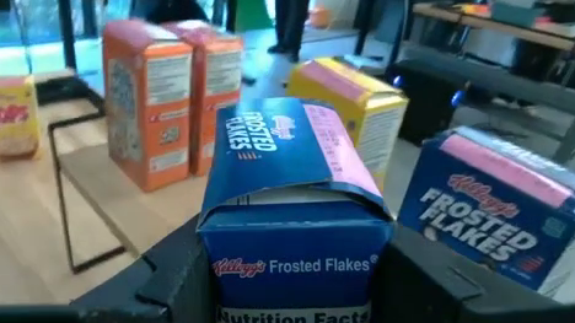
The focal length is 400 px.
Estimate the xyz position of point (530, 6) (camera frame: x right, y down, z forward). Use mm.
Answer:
(1452, -934, 2490)

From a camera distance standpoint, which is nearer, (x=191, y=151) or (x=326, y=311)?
(x=326, y=311)

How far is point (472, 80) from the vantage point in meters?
2.769

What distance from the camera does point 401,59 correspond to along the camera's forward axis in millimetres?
3201

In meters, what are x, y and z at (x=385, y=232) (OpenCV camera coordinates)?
(0.020, 0.015, 0.084)

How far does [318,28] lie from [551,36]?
117.70 inches

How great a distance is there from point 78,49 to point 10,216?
10.989 ft

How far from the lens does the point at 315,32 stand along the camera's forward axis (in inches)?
191.28

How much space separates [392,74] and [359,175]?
3016mm

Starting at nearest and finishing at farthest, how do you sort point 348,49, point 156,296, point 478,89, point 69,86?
1. point 156,296
2. point 69,86
3. point 478,89
4. point 348,49

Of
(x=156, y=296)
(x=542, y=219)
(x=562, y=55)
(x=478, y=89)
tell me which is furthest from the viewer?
(x=478, y=89)

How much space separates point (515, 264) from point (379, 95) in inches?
4.50

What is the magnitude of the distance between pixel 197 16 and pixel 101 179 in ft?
9.402

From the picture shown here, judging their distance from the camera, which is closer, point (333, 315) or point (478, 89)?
point (333, 315)

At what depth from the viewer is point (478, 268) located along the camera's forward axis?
0.072 metres

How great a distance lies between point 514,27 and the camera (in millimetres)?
2422

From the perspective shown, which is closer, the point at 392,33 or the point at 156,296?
the point at 156,296

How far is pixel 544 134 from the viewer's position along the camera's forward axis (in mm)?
3094

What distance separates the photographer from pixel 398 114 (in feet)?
0.864

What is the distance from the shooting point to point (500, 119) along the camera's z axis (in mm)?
3212

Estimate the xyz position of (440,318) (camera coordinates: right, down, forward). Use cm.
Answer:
(2.4, 2.5, 6.5)

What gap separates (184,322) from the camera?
0.223 ft

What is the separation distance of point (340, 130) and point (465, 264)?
0.160 feet
